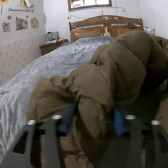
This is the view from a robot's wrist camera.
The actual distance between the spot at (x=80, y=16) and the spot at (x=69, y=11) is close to 34 cm.
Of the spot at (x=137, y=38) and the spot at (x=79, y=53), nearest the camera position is the spot at (x=137, y=38).
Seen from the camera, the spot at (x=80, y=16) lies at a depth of 172 cm.
